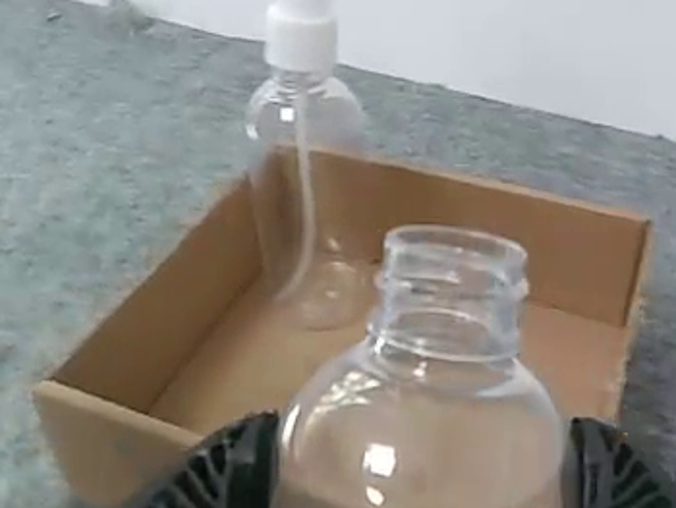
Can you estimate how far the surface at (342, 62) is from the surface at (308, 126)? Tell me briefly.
The distance is about 9 inches.
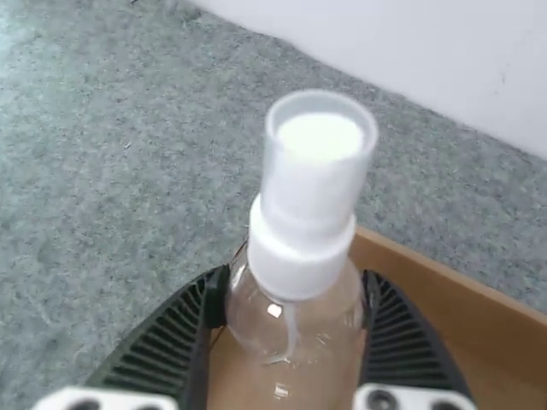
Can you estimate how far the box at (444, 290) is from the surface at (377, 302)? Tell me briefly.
The distance is about 3 inches.
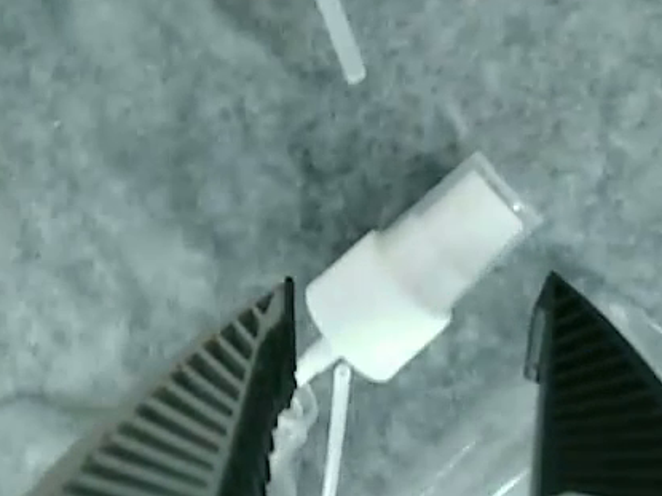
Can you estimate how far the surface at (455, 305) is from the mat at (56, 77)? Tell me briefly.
The distance is about 4 inches.
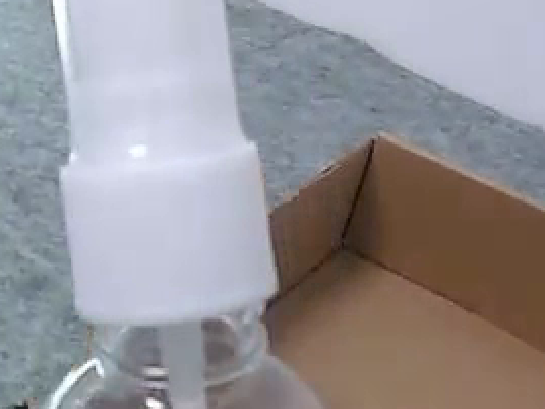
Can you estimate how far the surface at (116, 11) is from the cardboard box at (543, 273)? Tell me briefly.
The distance is about 10 inches.
